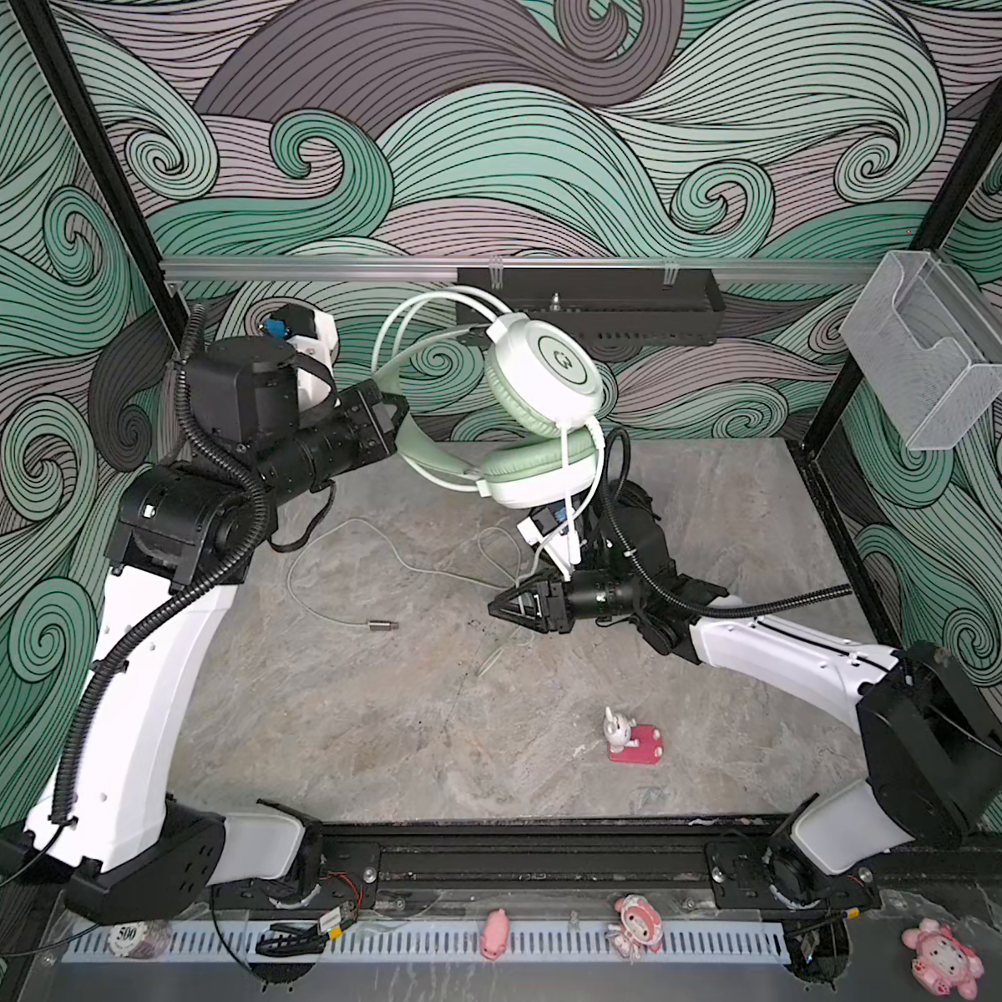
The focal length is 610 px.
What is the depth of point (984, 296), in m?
0.85
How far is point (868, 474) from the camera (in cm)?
112.3
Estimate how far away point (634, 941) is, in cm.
68.3
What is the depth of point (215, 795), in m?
0.82
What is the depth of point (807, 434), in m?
1.27
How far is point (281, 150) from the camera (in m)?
0.86
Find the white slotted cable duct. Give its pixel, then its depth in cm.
(191, 942), 70.7 cm
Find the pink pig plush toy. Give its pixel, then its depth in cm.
(937, 947), 67.2 cm
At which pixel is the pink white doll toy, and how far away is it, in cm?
(636, 930), 68.5 cm
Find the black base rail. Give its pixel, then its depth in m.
(418, 859), 0.775 m
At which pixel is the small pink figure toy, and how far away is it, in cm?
(495, 931), 69.8 cm
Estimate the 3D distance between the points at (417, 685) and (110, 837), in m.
0.57
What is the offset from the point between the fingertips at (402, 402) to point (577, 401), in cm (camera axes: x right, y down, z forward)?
15.8, 1.9, -13.5
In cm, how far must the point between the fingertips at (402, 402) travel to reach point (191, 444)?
22.9
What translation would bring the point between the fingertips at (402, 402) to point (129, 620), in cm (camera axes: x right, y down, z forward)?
-13.1, 17.0, -23.4
